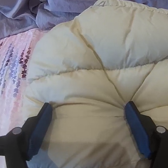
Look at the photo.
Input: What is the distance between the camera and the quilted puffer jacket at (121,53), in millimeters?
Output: 107
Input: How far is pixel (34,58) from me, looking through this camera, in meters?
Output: 0.130
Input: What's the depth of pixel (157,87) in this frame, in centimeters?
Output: 10.2
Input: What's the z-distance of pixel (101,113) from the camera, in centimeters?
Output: 10.9
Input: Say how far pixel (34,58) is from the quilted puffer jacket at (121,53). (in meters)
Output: 0.089
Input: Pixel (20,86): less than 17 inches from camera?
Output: yes
